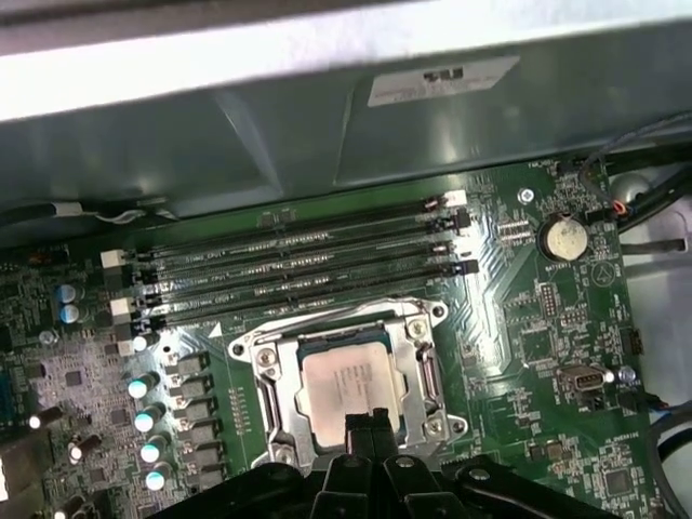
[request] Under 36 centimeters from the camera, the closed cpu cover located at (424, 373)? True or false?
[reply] True.
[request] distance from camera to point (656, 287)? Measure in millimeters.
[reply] Depth: 225 millimeters.
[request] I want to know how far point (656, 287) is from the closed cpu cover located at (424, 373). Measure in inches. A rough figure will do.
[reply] Straight line: 5 inches.
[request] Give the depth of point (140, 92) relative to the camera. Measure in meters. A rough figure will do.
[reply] 0.05 meters.
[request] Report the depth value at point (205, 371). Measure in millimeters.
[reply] About 195 millimeters from the camera.
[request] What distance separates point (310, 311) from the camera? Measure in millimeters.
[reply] Estimated at 197 millimeters.
